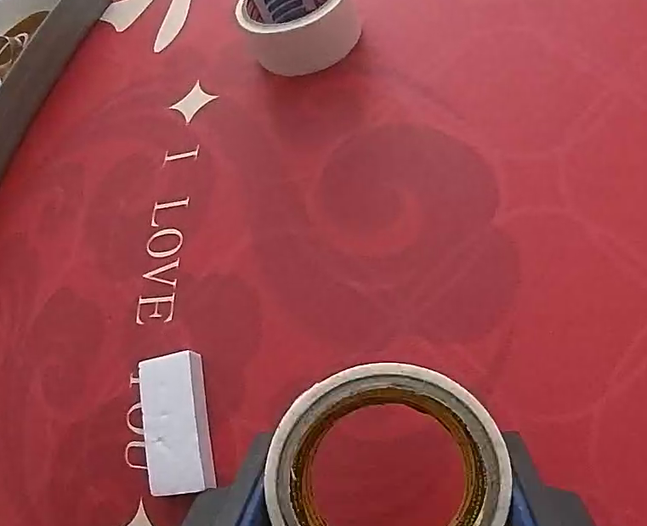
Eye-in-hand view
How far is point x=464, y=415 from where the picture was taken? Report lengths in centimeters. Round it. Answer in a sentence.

The range from the camera to point x=464, y=415 is 9 centimeters.

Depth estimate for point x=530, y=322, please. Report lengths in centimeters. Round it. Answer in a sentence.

Point x=530, y=322 lies at roughly 16 centimeters from the camera.

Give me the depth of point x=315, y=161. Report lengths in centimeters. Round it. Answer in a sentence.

Measured from the camera, point x=315, y=161 is 21 centimeters away.

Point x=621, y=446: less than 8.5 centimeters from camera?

no

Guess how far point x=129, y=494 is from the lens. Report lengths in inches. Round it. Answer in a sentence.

The range from the camera to point x=129, y=494 is 7 inches.

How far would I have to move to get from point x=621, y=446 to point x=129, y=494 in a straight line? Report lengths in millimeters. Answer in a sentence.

The estimated distance from point x=129, y=494 to point x=621, y=446 is 177 millimeters.

